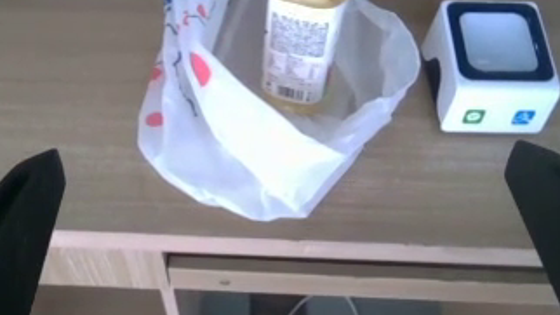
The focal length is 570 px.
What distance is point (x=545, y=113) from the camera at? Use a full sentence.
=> Relative to the camera, point (x=545, y=113) sits at a depth of 52.6 cm.
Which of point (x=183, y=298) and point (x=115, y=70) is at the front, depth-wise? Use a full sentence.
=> Between point (x=183, y=298) and point (x=115, y=70), the one closer to the camera is point (x=115, y=70).
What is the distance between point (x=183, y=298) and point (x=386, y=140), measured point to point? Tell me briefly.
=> Going straight from point (x=183, y=298) to point (x=386, y=140) covers 33.6 cm.
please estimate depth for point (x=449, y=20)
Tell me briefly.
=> The photo places point (x=449, y=20) at a depth of 53.5 cm.
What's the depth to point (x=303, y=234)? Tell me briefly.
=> Point (x=303, y=234) lies at roughly 46.3 cm from the camera.
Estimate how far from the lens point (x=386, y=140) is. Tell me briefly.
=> In camera coordinates, point (x=386, y=140) has a depth of 53.2 cm.
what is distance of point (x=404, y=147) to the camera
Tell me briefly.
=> The camera sees point (x=404, y=147) at a depth of 52.8 cm.
